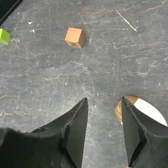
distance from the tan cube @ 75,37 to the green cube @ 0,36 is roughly 7 inches
